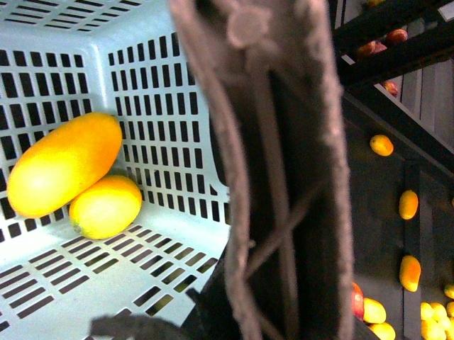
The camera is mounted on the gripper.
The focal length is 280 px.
Prompt: Estimate the true distance between the lemon at (x=106, y=206) and the mango at (x=64, y=174).
Response: 5.4 centimetres

Prompt: How wide does the hand have to open to take the lemon at (x=106, y=206)?
Response: 7.0 centimetres

Prompt: Depth-wise, which is further back, the mango at (x=64, y=174) or the lemon at (x=106, y=206)?
Response: the lemon

